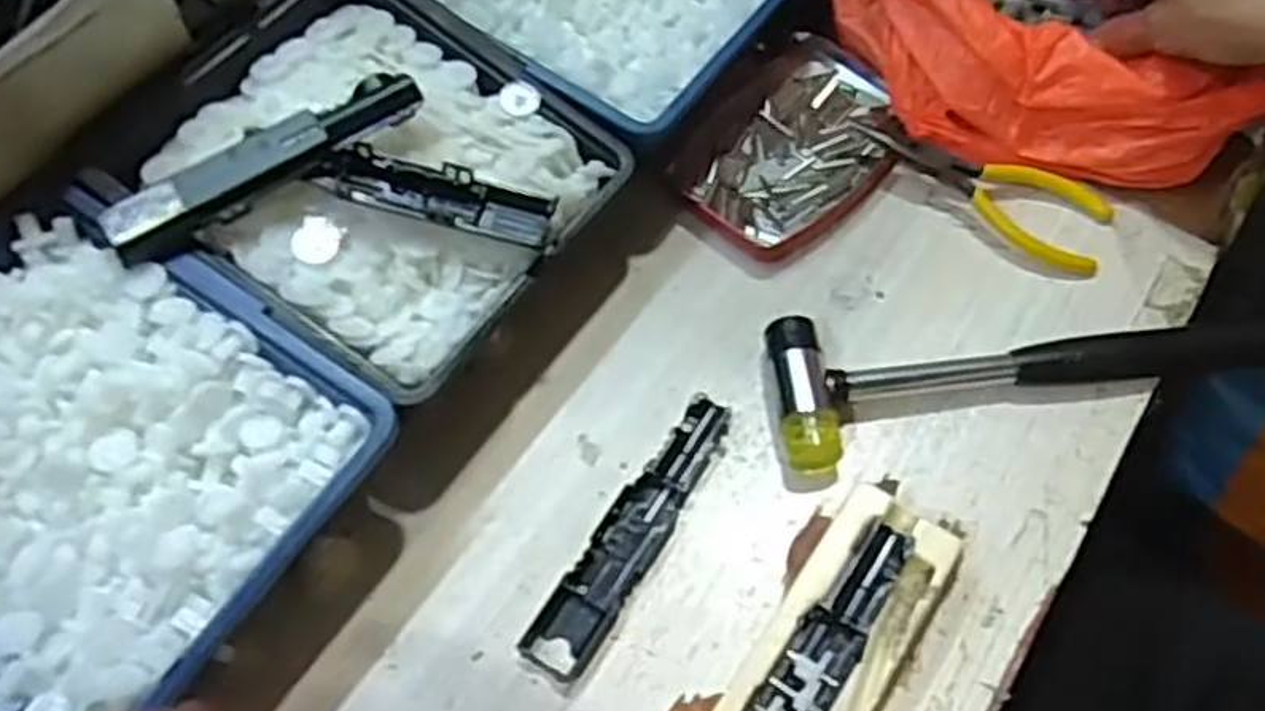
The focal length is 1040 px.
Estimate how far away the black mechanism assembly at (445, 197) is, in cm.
40.1
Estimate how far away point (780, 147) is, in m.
0.490
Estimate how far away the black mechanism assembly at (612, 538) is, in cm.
39.8
